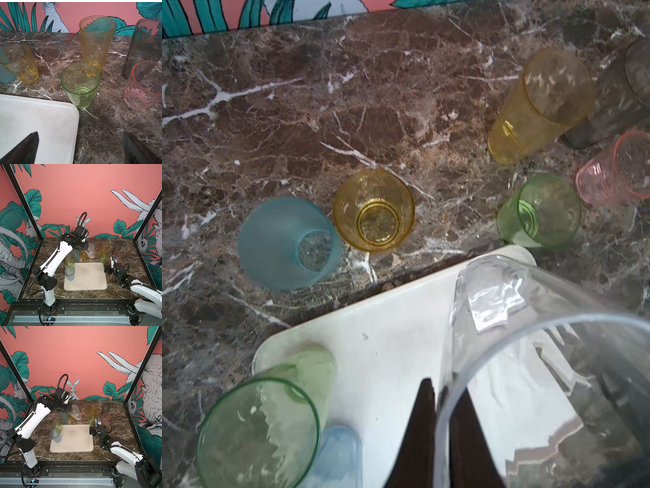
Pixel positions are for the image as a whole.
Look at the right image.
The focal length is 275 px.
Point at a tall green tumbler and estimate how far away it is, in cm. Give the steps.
Position in the image: (261, 423)
Edge pixels: (209, 411), (322, 424)
Size in pixels = √((322 − 209)² + (424 − 411)²) = 114 px
True size ≈ 8.1 cm
Distance = focal length × true size ÷ size in pixels = 275 × 8.1 ÷ 114 = 19.5 cm
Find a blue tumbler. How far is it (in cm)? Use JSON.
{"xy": [337, 457], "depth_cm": 33.0}
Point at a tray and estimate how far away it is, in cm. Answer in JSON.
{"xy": [389, 337], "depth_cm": 35.9}
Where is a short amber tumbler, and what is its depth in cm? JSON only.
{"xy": [373, 211], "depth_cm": 37.8}
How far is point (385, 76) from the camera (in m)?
0.404
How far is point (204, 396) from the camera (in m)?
0.319
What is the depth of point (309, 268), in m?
0.249
